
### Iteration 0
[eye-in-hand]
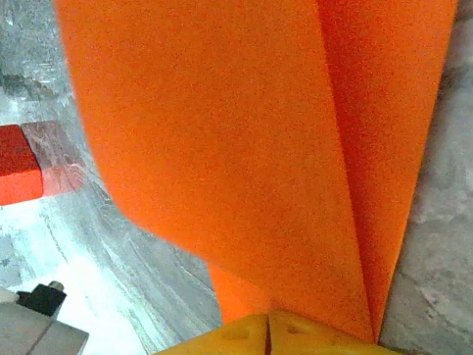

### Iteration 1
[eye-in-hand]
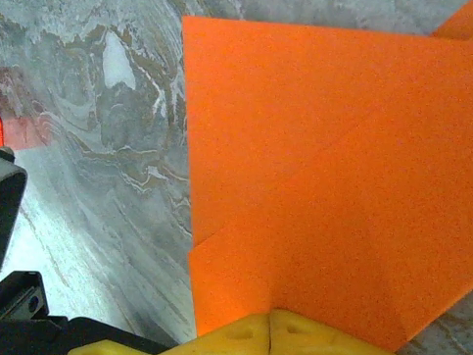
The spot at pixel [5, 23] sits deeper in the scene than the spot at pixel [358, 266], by 14 cm.
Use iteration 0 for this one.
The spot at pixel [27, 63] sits 26 cm from the camera.
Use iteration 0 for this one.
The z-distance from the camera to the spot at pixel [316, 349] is 7 cm.
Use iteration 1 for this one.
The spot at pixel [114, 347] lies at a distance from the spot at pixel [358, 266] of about 9 cm.
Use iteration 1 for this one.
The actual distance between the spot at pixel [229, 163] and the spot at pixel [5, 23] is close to 18 cm.
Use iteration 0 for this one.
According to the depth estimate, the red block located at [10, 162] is 29 cm from the camera.
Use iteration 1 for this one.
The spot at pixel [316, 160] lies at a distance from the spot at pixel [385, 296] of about 3 cm.
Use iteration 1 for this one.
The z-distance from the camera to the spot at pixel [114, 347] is 13 cm.
